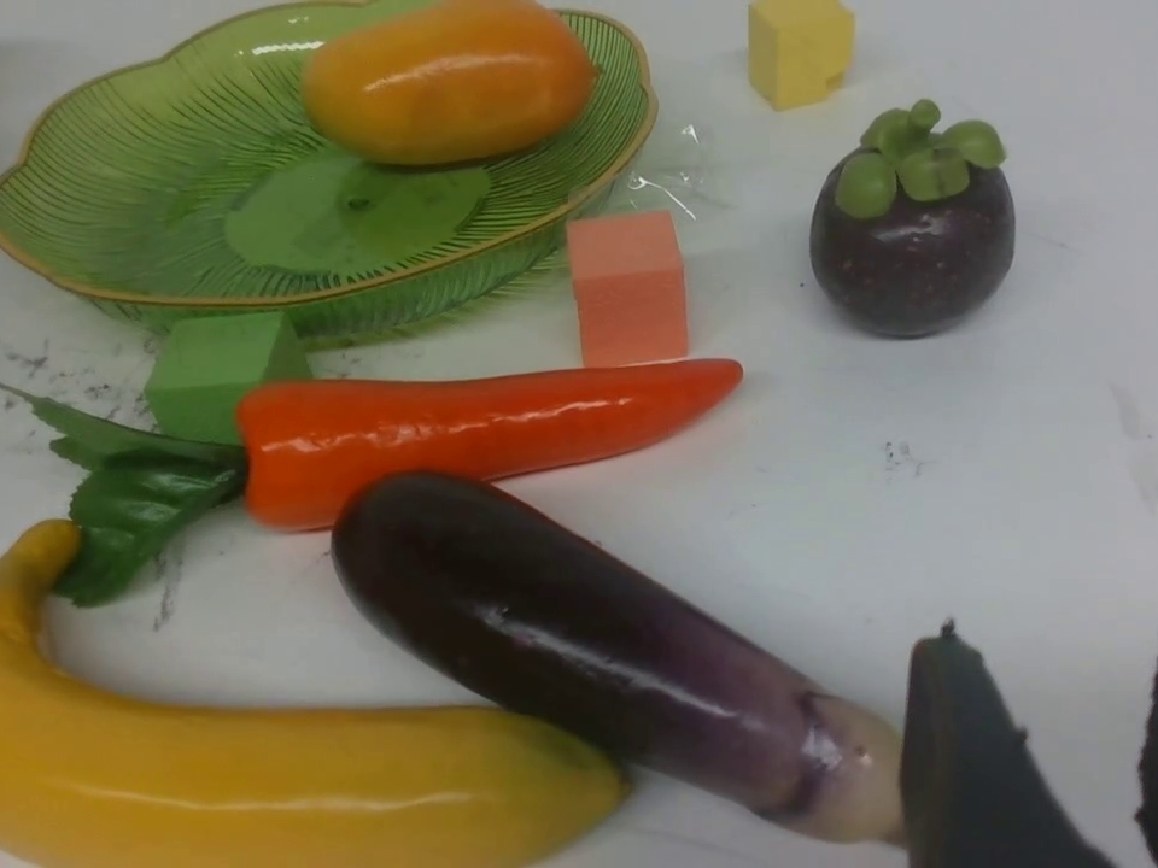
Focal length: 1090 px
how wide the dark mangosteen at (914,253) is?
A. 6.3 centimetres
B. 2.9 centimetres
A. 6.3 centimetres
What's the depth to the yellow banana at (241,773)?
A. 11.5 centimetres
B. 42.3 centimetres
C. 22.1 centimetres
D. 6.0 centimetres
C. 22.1 centimetres
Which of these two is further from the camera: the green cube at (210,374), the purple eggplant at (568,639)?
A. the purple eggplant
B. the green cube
B. the green cube
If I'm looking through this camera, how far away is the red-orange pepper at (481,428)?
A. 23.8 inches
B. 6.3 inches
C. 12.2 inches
C. 12.2 inches
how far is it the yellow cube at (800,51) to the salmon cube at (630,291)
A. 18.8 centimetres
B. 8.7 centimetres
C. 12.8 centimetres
A. 18.8 centimetres
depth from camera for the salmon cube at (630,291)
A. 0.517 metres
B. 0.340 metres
B. 0.340 metres
